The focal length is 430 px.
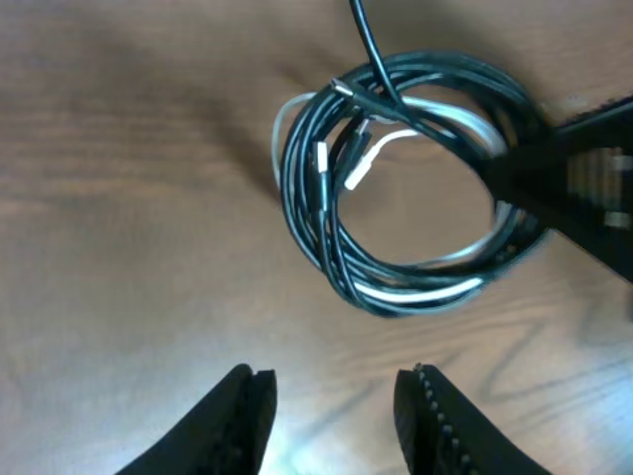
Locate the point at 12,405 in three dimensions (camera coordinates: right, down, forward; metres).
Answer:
(-0.189, 0.105, 0.273)

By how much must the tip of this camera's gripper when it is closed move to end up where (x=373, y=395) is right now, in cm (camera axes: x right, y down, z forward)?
(4.4, 9.6, 25.6)

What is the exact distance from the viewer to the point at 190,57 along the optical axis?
34.7 cm

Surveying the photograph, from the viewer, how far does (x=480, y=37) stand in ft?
1.506

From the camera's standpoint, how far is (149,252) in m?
0.313

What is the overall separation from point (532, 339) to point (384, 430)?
0.593 ft

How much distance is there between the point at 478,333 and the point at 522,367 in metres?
0.062

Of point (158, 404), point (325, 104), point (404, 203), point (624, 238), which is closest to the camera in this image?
point (624, 238)

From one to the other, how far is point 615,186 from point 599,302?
0.387 meters

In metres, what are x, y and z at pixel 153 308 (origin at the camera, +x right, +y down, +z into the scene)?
(-0.115, 0.050, 0.308)

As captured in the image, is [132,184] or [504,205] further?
[132,184]

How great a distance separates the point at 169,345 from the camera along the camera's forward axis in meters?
0.307

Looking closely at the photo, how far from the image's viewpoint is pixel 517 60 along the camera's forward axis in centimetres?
47.3

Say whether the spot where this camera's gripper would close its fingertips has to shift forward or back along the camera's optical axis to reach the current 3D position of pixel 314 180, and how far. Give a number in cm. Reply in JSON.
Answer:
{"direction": "forward", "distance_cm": 9.1}

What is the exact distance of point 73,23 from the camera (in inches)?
12.69

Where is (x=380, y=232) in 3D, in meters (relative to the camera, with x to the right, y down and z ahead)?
(0.057, -0.004, 0.378)

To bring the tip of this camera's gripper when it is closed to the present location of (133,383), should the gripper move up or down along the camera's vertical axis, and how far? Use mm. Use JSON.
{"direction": "down", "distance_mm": 65}

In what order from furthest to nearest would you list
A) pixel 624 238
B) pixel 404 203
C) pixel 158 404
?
pixel 404 203, pixel 158 404, pixel 624 238

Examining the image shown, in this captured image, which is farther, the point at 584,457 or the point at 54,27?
the point at 584,457

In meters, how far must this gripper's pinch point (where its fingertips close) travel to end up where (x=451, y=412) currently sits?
0.031

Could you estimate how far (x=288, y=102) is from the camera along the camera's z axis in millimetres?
369

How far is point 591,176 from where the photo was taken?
147mm

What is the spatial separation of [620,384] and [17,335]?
0.553 m

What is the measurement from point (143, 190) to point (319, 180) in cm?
18.6

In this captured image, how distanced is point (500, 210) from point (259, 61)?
255 millimetres

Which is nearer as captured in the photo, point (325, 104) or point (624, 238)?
point (624, 238)

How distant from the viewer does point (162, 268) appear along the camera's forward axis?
1.031ft
